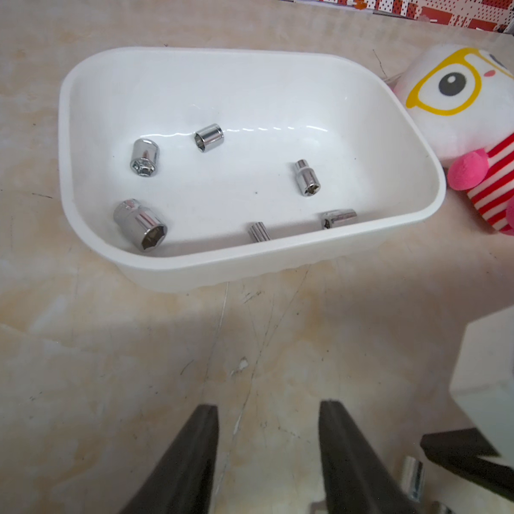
For alignment with the plush doll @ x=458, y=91, what lateral step should the arm take? [millimetres] Reply in plain English. -> I'd say 169 millimeters to the right.
For the next grasp on the chrome socket @ x=141, y=225, shift left or shift right? Reply in plain English. -> Confirmed: left.
How far must the jaws travel forward to reach the level of the plush doll? [millimetres] Reply in plain English. -> 225 millimeters or so.
How far must the end effector move forward until its tips are level with the chrome socket @ x=141, y=225? [millimetres] Reply in plain English. -> Roughly 115 millimeters ahead of the tips.
